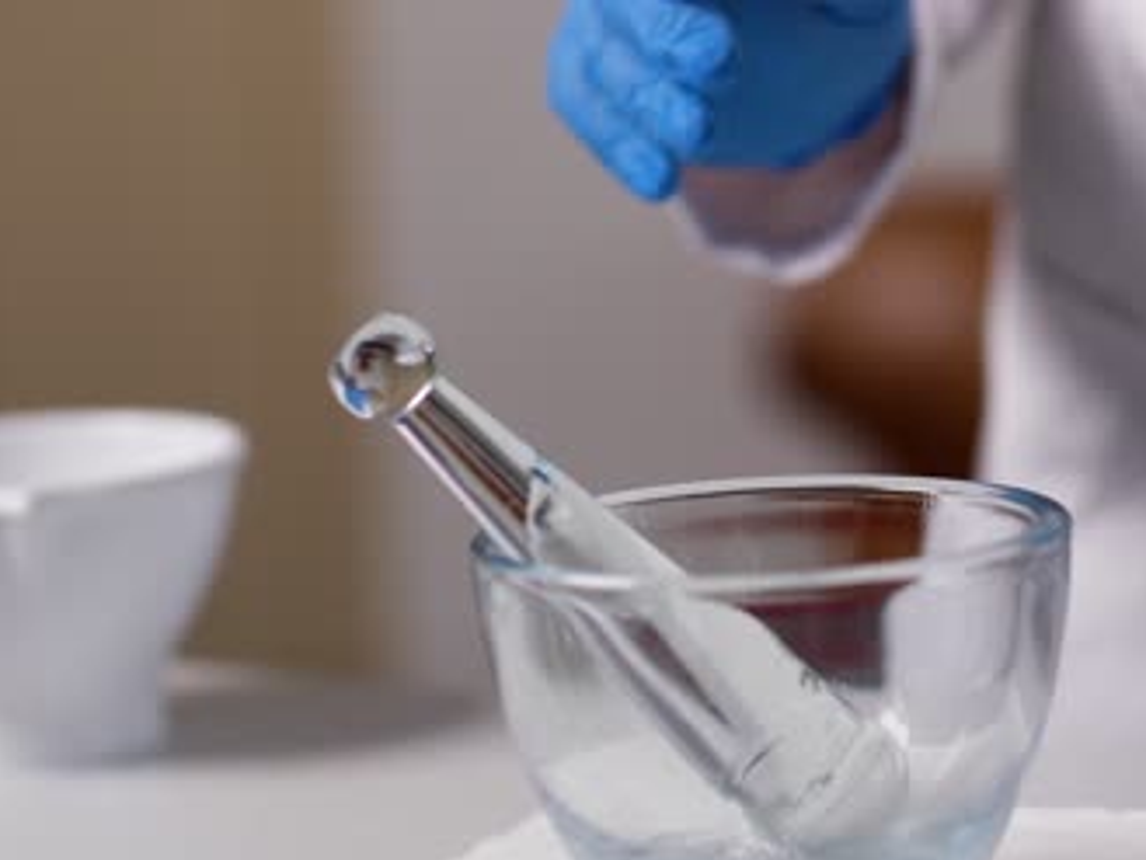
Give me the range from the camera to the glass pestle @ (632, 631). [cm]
around 71.5 cm
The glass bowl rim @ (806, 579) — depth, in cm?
around 69.9 cm
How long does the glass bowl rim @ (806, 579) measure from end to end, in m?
around 0.108 m
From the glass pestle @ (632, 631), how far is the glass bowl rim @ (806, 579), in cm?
around 3.6 cm
